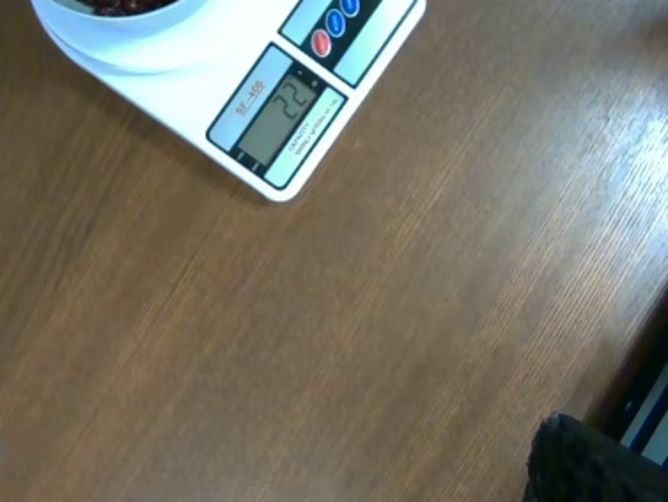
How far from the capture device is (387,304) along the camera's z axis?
350mm

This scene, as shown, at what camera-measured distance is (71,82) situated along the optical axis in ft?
1.109

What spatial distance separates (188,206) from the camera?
0.342m

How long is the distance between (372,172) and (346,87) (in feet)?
0.173

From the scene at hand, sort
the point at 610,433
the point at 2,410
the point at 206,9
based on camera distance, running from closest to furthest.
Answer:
the point at 206,9 → the point at 2,410 → the point at 610,433

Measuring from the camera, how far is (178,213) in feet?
1.120

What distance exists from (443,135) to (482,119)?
0.026 metres

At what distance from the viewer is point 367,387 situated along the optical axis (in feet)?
1.142

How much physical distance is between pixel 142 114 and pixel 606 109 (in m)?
0.282

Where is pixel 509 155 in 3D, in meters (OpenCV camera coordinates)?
(0.104, -0.058, 0.358)

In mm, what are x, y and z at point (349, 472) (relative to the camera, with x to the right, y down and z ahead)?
(8, 131, 346)

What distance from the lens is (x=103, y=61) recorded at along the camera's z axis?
305 millimetres

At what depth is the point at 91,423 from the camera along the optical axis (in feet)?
1.095

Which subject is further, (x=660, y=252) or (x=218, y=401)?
(x=660, y=252)

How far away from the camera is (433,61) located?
35.6 cm

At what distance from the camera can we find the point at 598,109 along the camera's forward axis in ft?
1.193

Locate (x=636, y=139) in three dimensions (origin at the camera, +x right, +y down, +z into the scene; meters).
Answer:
(0.181, -0.068, 0.365)

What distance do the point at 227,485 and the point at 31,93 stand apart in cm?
26.7

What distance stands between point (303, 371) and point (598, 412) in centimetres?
17.5

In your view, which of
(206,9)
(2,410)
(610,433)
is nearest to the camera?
(206,9)

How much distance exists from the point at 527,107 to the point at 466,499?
237 millimetres

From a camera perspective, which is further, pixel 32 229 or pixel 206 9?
pixel 32 229

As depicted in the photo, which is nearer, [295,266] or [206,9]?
[206,9]
